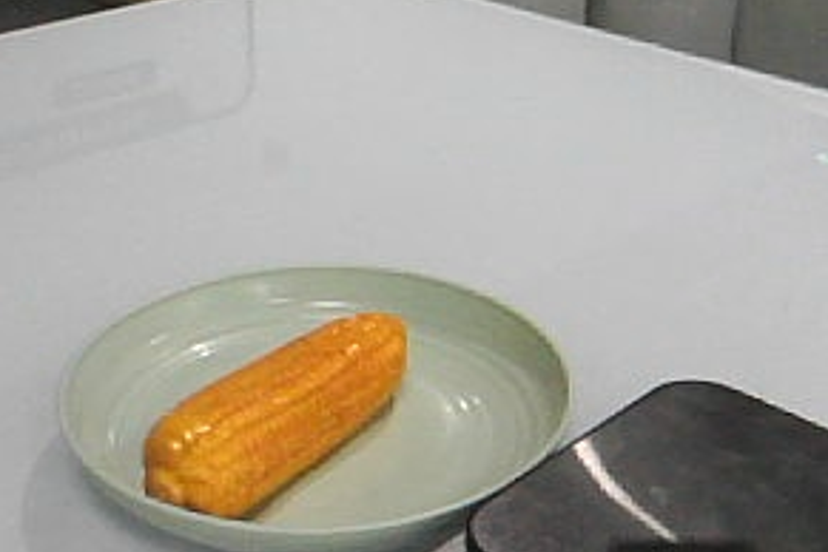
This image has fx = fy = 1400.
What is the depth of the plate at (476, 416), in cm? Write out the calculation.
Physical size ≈ 19.1 cm
Edges: (61, 412), (567, 412)
Size in pixels = 567 − 61 = 506 px
Depth = focal length × physical size / size in pixels = 1400 × 19.1 / 506 = 52.8 cm
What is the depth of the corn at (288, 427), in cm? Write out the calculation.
Physical size ≈ 4.4 cm
Edges: (247, 365), (313, 465)
Size in pixels = √((313 − 247)² + (465 − 365)²) = 120 px
Depth = focal length × physical size / size in pixels = 1400 × 4.4 / 120 = 51.3 cm
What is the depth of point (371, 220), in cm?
74.8
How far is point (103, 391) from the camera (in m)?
0.558
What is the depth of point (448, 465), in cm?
53.2
